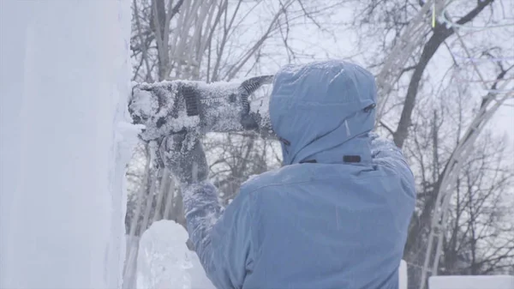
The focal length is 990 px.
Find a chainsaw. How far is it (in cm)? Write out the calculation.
Location: (199, 108)
Opposite edges: (128, 110), (265, 106)
Size in the image = sqrt((265 - 128)^2 + (110 - 106)^2) = 137 px
Real size ≈ 40.7 cm
Depth = focal length * real size / size in the image = 990 * 40.7 / 137 = 294.1 cm
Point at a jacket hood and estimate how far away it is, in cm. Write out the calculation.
Location: (324, 112)
Opposite edges: (273, 87), (367, 134)
Size in the image = sqrt((367 - 273)^2 + (134 - 87)^2) = 105 px
Real size ≈ 29.0 cm
Depth = focal length * real size / size in the image = 990 * 29.0 / 105 = 273.4 cm
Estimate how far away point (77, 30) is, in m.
2.245
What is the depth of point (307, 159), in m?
2.740
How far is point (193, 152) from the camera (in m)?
2.953
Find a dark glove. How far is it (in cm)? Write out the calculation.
Location: (185, 158)
Opposite edges: (170, 135), (200, 182)
Size in the image = sqrt((200 - 170)^2 + (182 - 135)^2) = 56 px
Real size ≈ 16.6 cm
Depth = focal length * real size / size in the image = 990 * 16.6 / 56 = 293.5 cm
